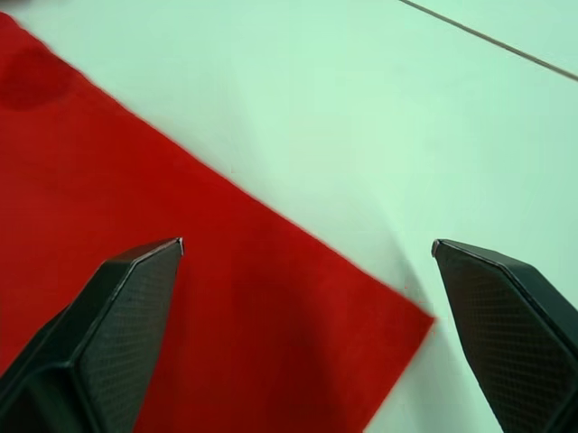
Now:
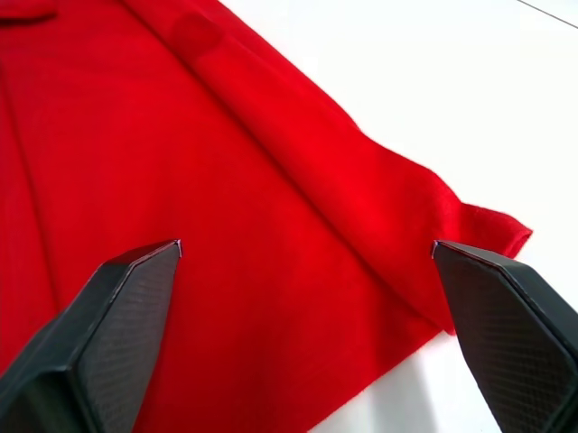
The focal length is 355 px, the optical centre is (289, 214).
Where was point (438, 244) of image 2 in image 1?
on the gripper
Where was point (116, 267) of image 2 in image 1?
on the gripper
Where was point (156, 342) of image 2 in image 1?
on the gripper
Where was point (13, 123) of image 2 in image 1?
out of view
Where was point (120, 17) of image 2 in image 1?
out of view
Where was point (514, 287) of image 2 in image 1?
on the gripper
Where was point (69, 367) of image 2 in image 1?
on the gripper
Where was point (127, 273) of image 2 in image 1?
on the gripper
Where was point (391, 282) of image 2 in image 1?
moved
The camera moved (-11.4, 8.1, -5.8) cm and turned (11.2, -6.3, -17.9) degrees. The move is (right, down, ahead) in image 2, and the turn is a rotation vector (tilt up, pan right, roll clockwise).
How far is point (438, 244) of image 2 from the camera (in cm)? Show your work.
Match in image 1: it moves with the camera, so can't triangulate
Estimated depth ≈ 9.8 cm
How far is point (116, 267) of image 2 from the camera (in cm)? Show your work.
Match in image 1: it moves with the camera, so can't triangulate
Estimated depth ≈ 7.1 cm
